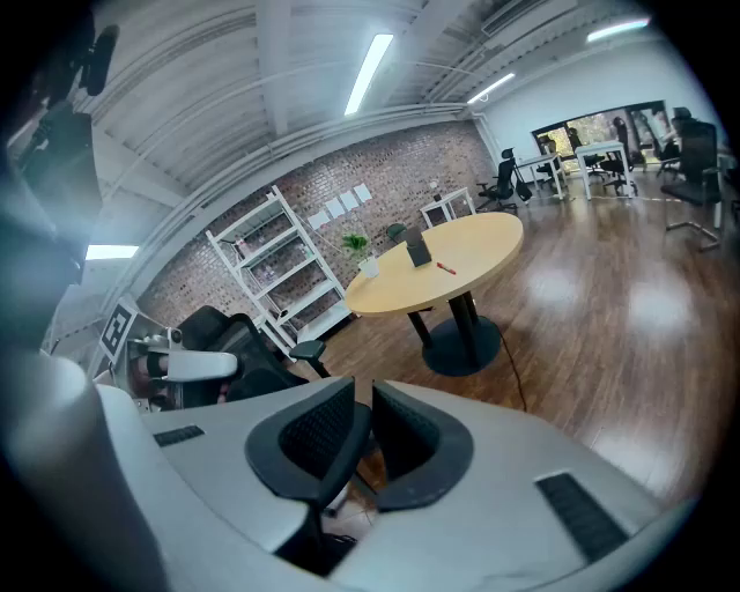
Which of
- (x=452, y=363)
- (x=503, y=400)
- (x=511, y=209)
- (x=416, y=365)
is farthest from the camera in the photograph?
(x=511, y=209)

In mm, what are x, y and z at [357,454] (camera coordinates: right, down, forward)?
(-36, 552, 466)

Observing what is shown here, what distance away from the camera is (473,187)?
3306 mm

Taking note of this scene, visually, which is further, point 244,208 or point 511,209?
point 511,209

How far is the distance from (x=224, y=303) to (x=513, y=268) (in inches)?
136.66

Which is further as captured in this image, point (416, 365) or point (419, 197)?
point (419, 197)

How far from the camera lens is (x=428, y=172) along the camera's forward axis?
284.7cm

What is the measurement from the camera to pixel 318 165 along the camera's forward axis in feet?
7.150

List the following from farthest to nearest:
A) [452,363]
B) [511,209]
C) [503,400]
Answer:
[511,209]
[452,363]
[503,400]

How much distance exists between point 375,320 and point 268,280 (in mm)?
1299

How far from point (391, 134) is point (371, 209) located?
5.207ft

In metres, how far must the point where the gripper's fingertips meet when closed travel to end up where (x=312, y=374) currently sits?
1.888

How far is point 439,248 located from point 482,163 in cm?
474.7

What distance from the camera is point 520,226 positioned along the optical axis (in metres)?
0.519

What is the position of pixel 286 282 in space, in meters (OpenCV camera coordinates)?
(-1.161, -0.148, 2.321)

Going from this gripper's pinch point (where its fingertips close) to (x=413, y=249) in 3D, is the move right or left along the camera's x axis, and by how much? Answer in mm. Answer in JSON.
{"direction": "right", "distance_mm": 196}

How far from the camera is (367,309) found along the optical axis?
661 millimetres

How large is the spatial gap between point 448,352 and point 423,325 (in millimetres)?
250

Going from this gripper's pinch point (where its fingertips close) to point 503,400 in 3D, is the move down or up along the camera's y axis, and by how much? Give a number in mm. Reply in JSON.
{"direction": "down", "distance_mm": 479}

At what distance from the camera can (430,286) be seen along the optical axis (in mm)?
542

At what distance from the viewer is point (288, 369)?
78.23 inches

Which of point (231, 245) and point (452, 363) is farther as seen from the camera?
point (231, 245)

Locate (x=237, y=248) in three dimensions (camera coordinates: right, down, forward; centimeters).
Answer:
(-172.9, -59.8, 195.0)

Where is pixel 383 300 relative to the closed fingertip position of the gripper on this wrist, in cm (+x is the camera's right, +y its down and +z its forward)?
(6.3, -2.7, 54.2)

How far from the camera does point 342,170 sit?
2319mm

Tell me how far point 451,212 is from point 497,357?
3.085m

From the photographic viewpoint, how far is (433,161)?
285.2 centimetres
